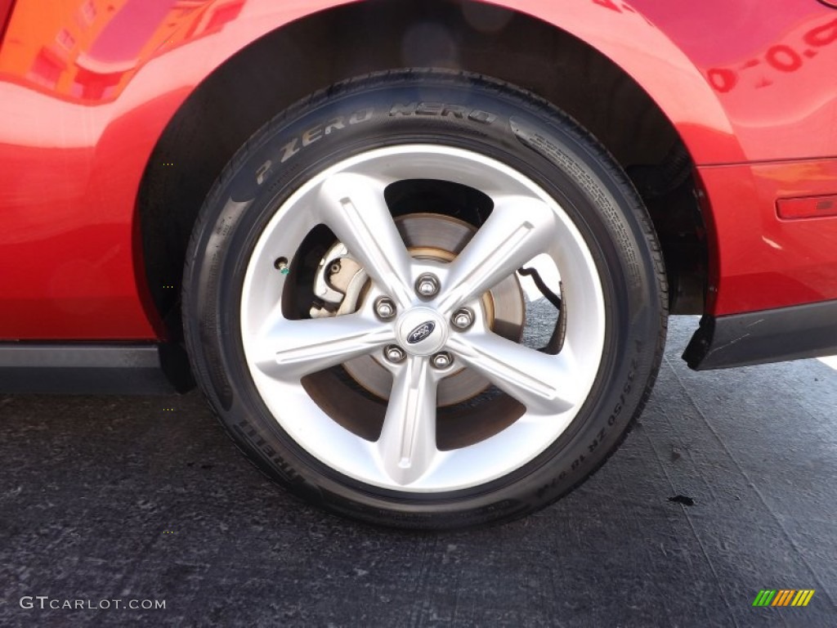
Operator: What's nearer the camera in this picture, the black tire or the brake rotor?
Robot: black tire
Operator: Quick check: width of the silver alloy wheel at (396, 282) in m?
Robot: 0.49
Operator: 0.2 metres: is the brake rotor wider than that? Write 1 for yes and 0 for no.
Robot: 1
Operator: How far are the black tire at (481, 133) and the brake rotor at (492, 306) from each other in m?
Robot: 0.33
